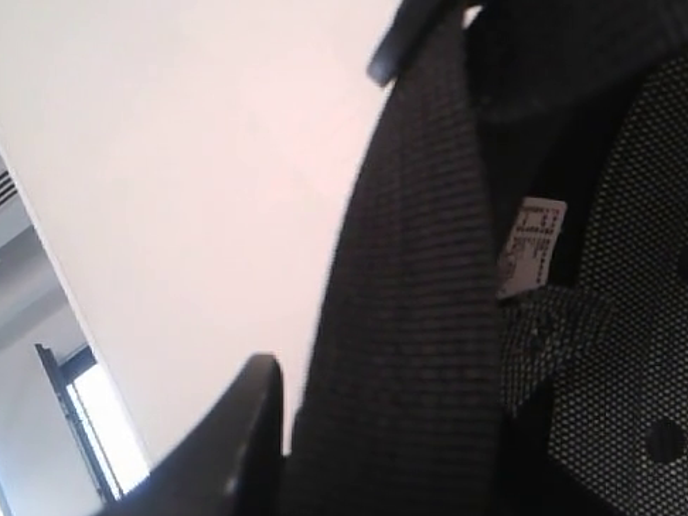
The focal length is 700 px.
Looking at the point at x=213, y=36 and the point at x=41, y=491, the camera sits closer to the point at x=213, y=36.
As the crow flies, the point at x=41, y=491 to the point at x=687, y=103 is 162.5 inches.
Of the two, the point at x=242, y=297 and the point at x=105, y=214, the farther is the point at x=105, y=214.
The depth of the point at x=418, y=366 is 3.4 inches.
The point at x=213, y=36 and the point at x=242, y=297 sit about 15.5 inches from each other.
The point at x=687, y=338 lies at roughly 7.6 inches from the camera.
